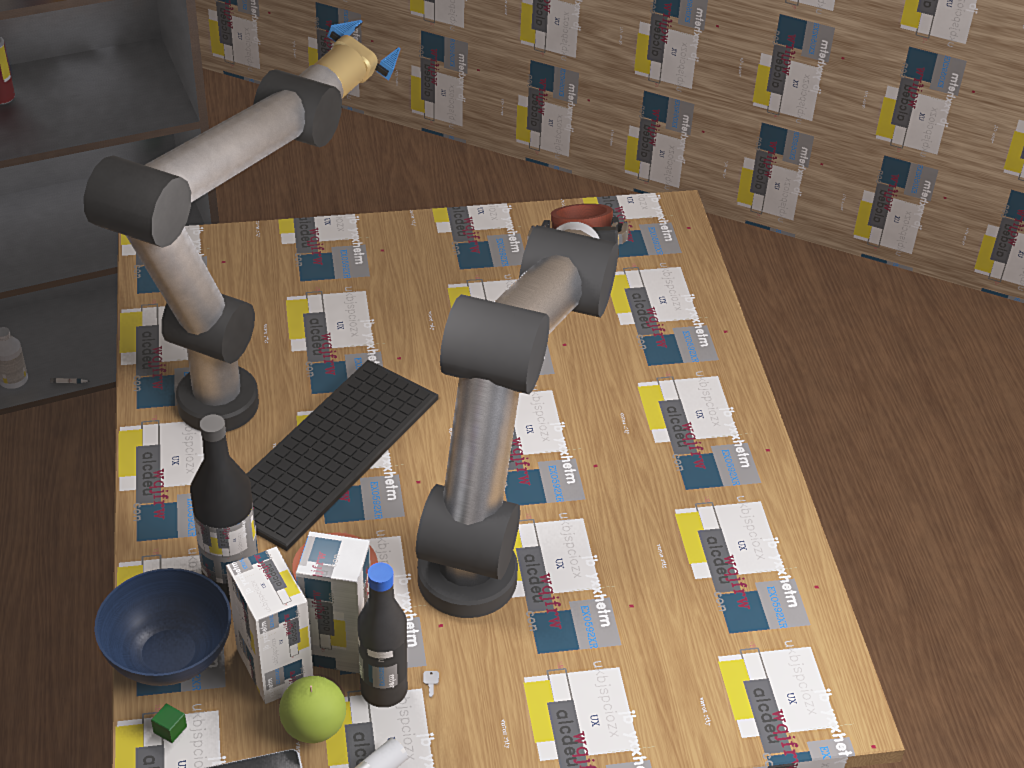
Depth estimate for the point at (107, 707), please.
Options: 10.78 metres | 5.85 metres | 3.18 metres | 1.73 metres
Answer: 3.18 metres
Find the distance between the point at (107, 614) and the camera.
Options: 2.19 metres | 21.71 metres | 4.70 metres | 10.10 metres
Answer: 2.19 metres
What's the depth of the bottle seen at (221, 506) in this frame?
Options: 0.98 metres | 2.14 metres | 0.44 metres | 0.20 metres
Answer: 2.14 metres
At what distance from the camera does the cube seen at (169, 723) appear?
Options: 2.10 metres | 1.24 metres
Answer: 2.10 metres
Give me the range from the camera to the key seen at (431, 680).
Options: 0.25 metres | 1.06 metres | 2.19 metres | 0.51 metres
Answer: 2.19 metres
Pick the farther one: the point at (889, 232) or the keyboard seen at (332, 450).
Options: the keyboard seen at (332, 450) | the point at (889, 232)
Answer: the point at (889, 232)
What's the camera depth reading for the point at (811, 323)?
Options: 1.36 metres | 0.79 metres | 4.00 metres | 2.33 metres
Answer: 4.00 metres
